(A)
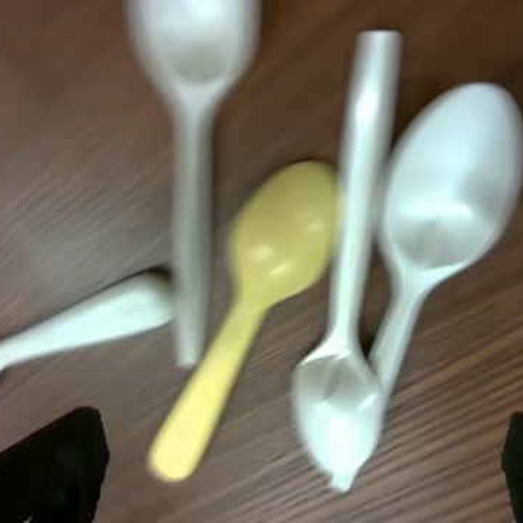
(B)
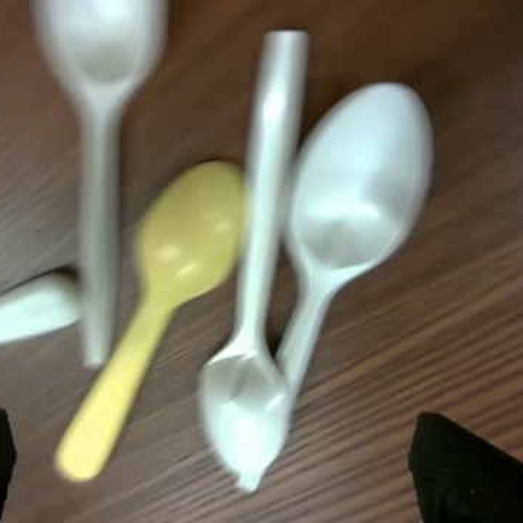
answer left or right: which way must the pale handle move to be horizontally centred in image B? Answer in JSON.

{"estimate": "right"}

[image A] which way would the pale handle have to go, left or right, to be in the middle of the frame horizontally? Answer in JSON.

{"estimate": "right"}

